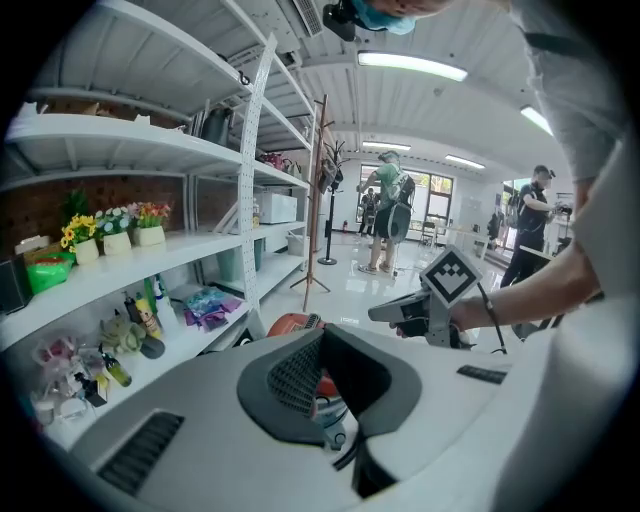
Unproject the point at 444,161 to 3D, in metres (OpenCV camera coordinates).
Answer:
(3.954, -3.064, 3.585)

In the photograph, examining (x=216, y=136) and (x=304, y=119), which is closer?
(x=216, y=136)

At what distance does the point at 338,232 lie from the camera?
16.349 ft

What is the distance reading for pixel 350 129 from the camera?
2.816 metres

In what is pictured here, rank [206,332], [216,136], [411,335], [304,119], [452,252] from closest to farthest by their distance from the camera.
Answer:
[452,252] → [411,335] → [216,136] → [206,332] → [304,119]

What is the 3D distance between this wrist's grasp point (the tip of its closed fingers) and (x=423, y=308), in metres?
0.173

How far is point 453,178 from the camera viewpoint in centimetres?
388.4

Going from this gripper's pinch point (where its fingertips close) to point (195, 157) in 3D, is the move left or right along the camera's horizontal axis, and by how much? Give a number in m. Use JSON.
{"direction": "left", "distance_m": 0.613}

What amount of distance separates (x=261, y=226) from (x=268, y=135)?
2.893 feet

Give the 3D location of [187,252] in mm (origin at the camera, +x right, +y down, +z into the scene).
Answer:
(-514, -14, 465)

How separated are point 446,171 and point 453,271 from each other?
6224mm

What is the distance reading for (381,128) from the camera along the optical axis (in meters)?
2.650

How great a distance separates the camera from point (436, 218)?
14.648ft

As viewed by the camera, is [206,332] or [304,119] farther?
[304,119]

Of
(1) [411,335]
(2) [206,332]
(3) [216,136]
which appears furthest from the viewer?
(2) [206,332]

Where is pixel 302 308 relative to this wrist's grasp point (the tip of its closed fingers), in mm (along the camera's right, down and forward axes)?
(-164, 368, 1057)

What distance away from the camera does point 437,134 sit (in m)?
2.370

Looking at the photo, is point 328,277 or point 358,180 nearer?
point 328,277

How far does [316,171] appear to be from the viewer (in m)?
1.038

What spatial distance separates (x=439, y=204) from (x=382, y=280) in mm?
4663

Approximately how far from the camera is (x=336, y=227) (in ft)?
16.376

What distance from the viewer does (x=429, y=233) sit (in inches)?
163.21

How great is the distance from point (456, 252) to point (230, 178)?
161.0 cm

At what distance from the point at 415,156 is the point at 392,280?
4579 mm

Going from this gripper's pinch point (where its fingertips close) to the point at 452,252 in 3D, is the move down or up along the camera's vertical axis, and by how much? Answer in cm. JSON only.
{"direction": "up", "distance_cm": 5.8}

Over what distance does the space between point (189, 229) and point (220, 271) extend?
0.398 m

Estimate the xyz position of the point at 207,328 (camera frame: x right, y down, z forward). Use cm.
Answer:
(-57.7, 36.6, 61.0)
